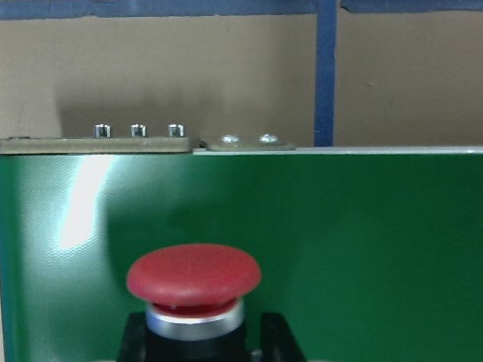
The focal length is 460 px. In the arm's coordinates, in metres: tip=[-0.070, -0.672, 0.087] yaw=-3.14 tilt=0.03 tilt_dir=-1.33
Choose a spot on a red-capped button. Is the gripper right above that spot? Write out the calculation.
Red-capped button: at (189, 276)
Going straight down, the gripper lands at: (211, 339)
Gap right in the image ~ -0.007 m
Gap up in the image ~ 0.026 m
Image right, in the arm's axes = (cos(yaw), sin(yaw)) = (cos(-3.14), sin(-3.14)) = (-1.000, -0.002)
Image up, in the arm's axes = (-sin(yaw), cos(yaw)) = (0.002, -1.000)
Move = gap right * image right + gap up * image up = -0.007 * (-1.000, -0.002) + 0.026 * (0.002, -1.000) = (0.007, -0.026) m
Target = tip + move = (-0.070, -0.672) + (0.007, -0.026) = (-0.063, -0.698) m
Distance to move = sqrt(0.007**2 + (-0.026)**2) = 0.027 m
Lined up (within 0.02 m)? 0.027 >= 0.02, so no
